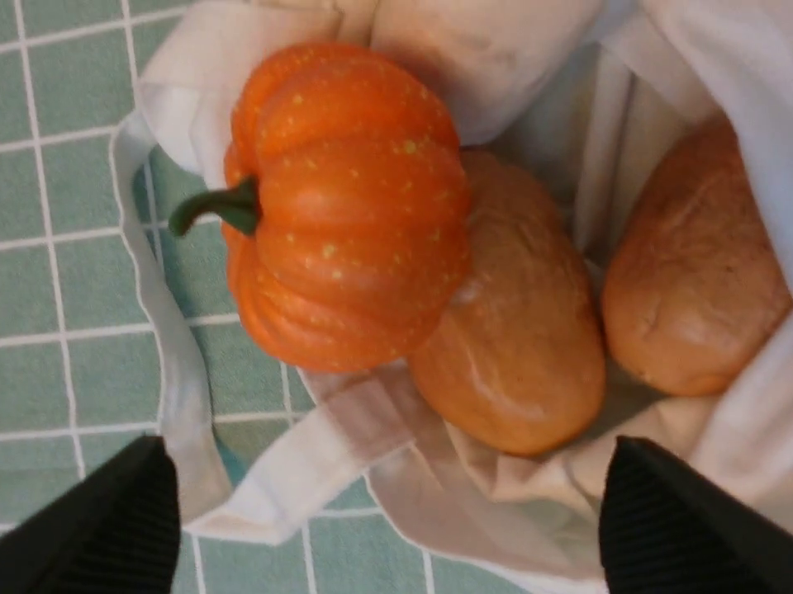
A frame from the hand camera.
grip width for the pumpkin at column 344, row 203 (meters): 0.075
the pumpkin at column 344, row 203 z distance from camera (meters): 0.174
